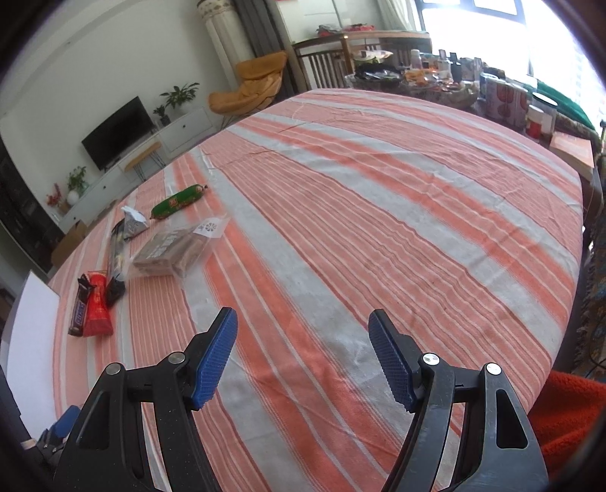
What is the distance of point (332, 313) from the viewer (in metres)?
0.155

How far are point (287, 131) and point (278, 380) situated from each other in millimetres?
396

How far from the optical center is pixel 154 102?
6.343 feet

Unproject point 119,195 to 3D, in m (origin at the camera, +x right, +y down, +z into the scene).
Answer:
(-2.171, -0.663, 2.129)

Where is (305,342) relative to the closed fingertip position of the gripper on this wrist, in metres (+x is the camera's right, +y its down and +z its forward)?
(0.002, 0.024, 0.017)

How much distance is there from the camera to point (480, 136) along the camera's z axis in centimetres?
23.9

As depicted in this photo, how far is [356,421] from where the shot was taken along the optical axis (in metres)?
0.104

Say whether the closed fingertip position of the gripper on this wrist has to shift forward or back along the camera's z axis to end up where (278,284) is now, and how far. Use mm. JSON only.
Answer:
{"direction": "forward", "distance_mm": 53}

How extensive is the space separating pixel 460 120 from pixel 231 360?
0.458 meters

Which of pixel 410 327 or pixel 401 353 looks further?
pixel 410 327

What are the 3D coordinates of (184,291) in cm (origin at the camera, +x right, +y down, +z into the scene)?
(-11.3, 4.0, 20.7)

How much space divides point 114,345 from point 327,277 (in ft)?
0.807

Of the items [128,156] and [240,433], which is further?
[128,156]

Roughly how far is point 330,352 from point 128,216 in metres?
0.357

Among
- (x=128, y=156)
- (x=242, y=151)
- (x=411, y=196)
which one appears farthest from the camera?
(x=128, y=156)

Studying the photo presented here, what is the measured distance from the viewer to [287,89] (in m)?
2.117

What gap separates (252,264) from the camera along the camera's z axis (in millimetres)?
204

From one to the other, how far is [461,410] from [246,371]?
0.141m

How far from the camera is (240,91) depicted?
6.133ft

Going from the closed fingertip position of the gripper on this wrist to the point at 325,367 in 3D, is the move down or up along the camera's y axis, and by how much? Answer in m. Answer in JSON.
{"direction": "down", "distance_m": 0.036}

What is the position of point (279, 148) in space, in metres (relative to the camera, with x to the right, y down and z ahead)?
(-0.033, -0.164, 0.348)

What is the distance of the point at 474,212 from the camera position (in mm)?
167

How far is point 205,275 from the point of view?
0.212 m

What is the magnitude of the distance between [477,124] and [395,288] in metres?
0.352

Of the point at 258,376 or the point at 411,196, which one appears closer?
the point at 258,376

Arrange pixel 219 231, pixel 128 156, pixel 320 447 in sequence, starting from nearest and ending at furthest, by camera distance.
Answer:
pixel 320 447, pixel 219 231, pixel 128 156

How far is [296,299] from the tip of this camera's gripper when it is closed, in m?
0.040
